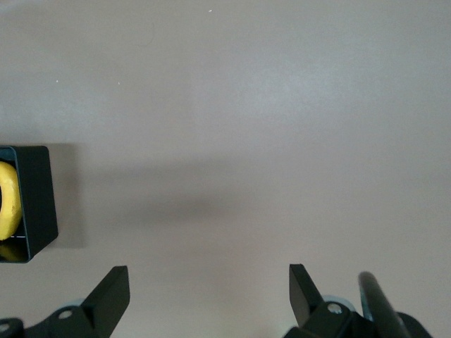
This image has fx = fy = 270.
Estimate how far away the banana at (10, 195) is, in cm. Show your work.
Real span ≈ 14.8 cm
Edge pixels: (10, 165), (10, 235)
Span in pixels = 235 - 165 = 70 px
Depth = focal length × real span / span in pixels = 270 × 14.8 / 70 = 57.1 cm
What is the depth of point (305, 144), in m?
0.576
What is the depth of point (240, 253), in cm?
62.7
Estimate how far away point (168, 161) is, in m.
0.602
